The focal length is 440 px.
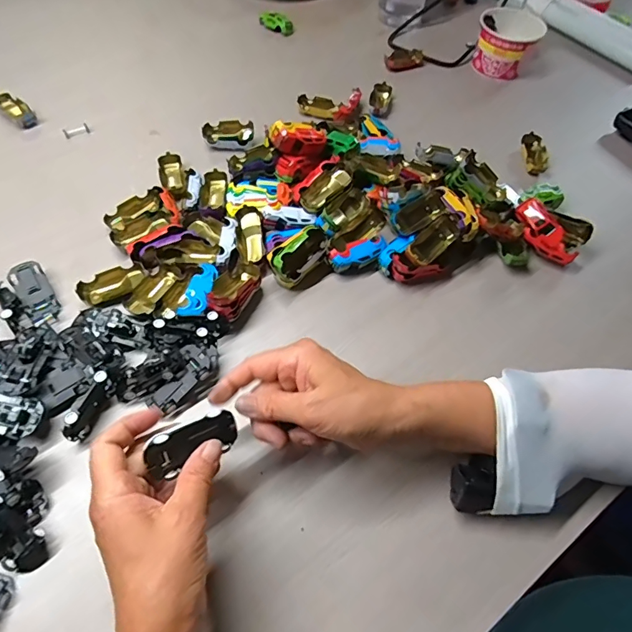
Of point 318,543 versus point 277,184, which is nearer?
point 318,543

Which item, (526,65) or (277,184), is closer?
(277,184)

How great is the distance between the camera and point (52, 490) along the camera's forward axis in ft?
1.152

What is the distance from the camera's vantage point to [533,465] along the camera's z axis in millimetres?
325

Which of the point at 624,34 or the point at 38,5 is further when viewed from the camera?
the point at 38,5

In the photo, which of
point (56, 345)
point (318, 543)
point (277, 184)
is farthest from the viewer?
point (277, 184)

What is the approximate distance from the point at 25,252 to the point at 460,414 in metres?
0.458

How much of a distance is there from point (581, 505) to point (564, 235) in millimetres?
282

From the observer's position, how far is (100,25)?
2.381 feet

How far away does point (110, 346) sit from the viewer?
1.322 feet

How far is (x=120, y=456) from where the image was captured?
0.287m

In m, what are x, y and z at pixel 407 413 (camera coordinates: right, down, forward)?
(0.064, 0.068, 0.308)

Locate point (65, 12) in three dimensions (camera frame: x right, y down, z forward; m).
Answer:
(-0.419, -0.508, 0.742)

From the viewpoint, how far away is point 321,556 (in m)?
0.335

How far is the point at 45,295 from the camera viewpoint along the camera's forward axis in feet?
1.429

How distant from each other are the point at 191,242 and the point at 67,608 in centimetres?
32.8

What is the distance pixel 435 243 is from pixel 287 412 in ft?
0.900

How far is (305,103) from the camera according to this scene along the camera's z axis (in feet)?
2.059

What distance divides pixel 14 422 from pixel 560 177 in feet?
2.656

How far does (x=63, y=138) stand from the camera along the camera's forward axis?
0.570 m

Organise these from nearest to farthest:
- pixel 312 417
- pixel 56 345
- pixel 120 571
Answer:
pixel 120 571
pixel 312 417
pixel 56 345

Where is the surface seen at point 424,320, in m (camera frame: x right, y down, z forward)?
(0.115, 0.005, 0.473)

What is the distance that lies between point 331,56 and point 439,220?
1.317 ft
